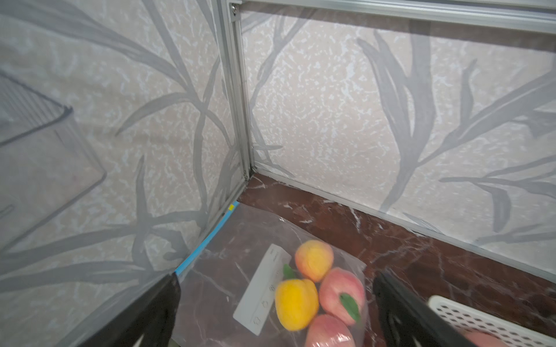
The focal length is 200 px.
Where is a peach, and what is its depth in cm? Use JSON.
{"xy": [313, 253], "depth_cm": 35.7}
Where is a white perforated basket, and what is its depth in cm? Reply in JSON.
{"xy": [466, 318], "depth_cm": 29.9}
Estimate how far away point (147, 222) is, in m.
0.338
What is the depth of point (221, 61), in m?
0.381
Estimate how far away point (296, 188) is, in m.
0.536
